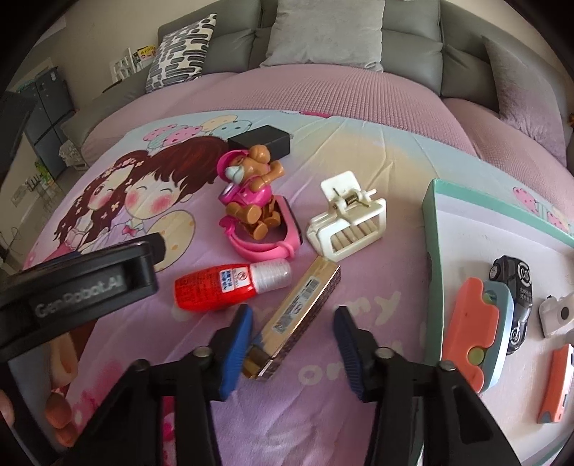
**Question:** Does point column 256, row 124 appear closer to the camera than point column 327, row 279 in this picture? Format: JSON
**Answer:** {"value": false}

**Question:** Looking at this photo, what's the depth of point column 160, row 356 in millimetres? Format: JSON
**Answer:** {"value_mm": 116}

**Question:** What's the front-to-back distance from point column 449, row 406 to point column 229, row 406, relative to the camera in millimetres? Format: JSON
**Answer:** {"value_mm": 60}

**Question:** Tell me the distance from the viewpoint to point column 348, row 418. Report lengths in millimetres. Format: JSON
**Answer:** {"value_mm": 93}

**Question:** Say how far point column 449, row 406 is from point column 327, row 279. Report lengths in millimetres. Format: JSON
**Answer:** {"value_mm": 91}

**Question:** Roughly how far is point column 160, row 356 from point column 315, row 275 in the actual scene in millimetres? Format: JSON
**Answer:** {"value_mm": 115}

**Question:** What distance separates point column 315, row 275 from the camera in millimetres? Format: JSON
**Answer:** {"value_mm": 124}

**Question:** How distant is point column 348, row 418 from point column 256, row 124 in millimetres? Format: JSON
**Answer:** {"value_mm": 322}

